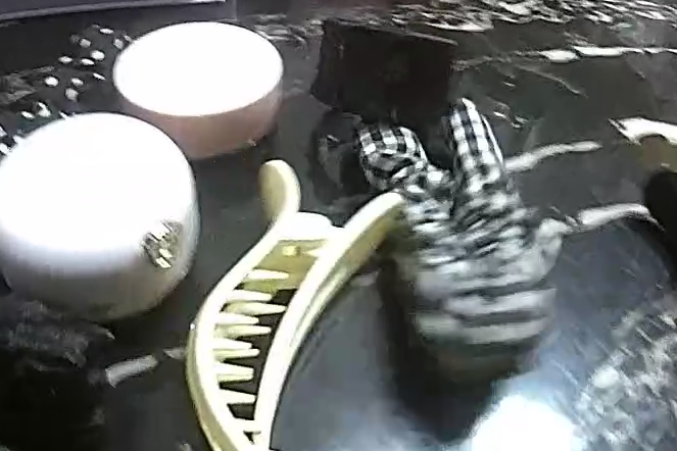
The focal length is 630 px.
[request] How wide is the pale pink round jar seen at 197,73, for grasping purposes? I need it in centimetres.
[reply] Something like 4.9 cm.
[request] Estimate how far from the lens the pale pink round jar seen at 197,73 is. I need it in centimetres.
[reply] Estimated at 17.5 cm.
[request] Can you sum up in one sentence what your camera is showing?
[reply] A pale yellow hair claw clip, a black-and-white checked fabric item, two round containers and a dark object sit on a dark, shiny, marbled surface.
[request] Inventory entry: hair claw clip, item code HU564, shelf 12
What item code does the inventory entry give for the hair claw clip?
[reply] HU564
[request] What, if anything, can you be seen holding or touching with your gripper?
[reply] Nothing that can be seen
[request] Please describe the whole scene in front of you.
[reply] The view is of a glossy dark surface with white marbled streaks and a bright reflection near the bottom. On the left are a rounded white container with a small decoration on its side and a pinkish round one with a bright white top. A pale yellow toothed hair clip lies in the middle, next to a gathered black-and-white checked fabric item, with a dark object behind them.
